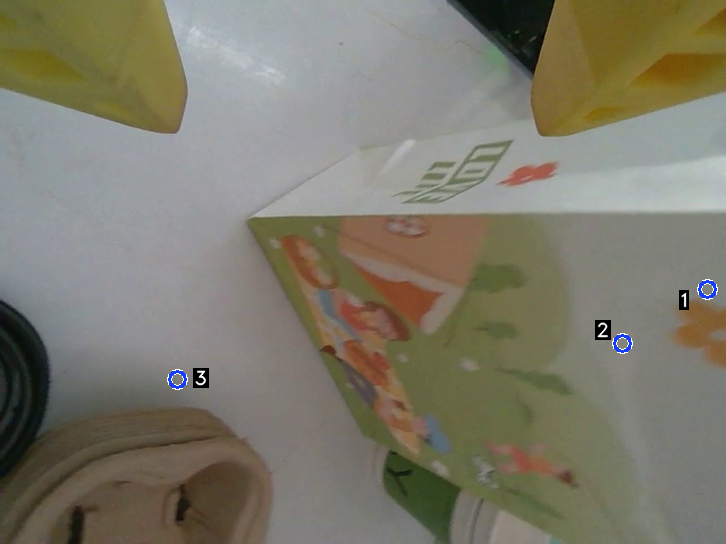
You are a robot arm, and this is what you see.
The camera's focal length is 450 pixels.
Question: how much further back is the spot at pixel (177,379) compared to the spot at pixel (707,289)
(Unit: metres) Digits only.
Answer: 0.147

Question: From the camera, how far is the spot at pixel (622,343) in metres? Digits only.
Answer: 0.149

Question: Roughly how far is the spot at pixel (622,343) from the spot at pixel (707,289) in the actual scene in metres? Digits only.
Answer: 0.035

